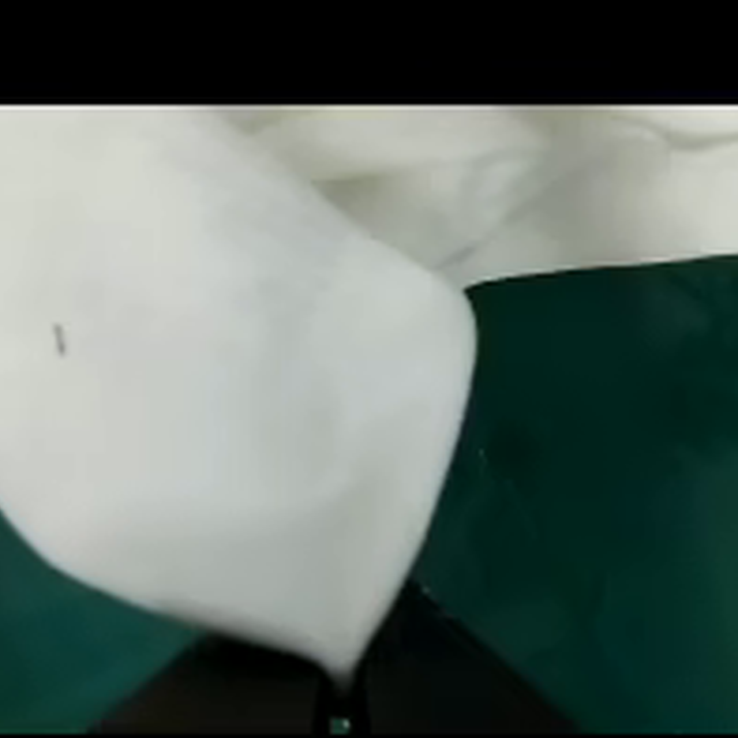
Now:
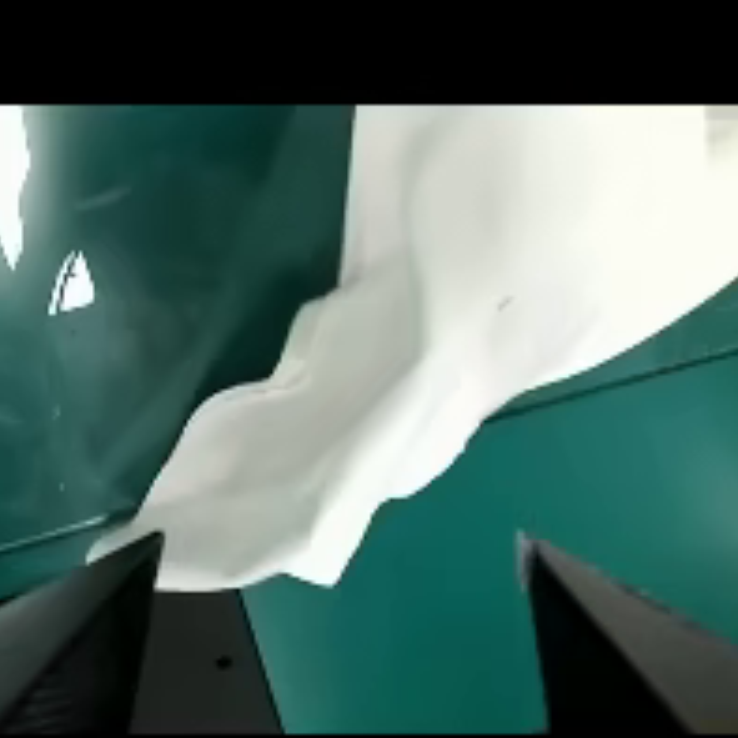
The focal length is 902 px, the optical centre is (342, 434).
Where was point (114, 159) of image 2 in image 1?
out of view
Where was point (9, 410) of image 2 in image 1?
out of view
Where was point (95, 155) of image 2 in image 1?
out of view
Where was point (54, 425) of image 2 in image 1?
out of view
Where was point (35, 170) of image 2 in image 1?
out of view
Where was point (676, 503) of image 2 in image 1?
out of view
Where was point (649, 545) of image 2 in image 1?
out of view
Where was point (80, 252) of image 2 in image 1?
out of view
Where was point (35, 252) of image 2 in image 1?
out of view
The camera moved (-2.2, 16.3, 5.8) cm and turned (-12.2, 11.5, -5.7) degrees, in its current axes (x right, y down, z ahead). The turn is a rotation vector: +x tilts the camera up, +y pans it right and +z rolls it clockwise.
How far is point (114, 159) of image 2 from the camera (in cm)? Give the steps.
Same point in image 1: out of view, so can't triangulate
Depth ≈ 28.2 cm
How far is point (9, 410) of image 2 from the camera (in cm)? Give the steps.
Same point in image 1: out of view, so can't triangulate
Depth ≈ 30.9 cm
